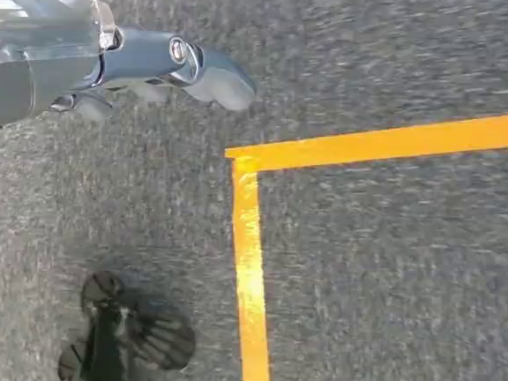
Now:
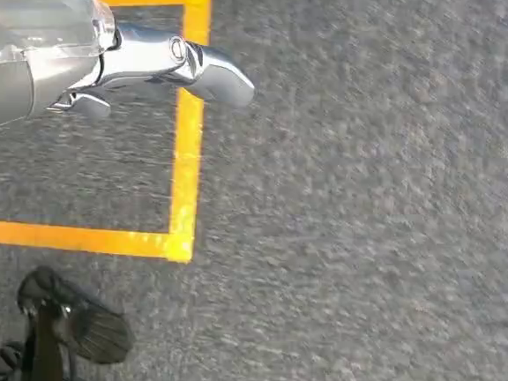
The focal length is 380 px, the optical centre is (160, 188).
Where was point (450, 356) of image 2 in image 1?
out of view
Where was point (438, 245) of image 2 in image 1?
out of view
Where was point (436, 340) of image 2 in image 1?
out of view
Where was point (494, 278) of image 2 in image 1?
out of view
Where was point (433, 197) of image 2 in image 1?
out of view
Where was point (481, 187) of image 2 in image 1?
out of view
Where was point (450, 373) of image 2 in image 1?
out of view
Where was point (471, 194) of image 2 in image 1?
out of view
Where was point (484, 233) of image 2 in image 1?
out of view
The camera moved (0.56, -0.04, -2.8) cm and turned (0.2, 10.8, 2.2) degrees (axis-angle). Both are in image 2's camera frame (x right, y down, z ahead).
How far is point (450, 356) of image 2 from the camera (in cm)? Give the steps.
Match in image 1: out of view, so can't triangulate
Depth ≈ 30.6 cm
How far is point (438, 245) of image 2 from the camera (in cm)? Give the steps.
Match in image 1: out of view, so can't triangulate
Depth ≈ 31.2 cm
